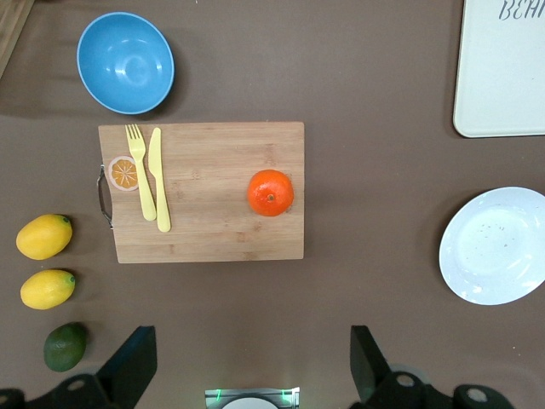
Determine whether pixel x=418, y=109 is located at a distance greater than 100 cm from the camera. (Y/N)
N.
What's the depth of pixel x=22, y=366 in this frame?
64 cm.
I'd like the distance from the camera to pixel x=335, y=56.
52 cm.
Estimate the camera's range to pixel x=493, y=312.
65 cm.
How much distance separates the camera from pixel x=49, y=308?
56 cm.
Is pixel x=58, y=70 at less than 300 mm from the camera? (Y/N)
N.
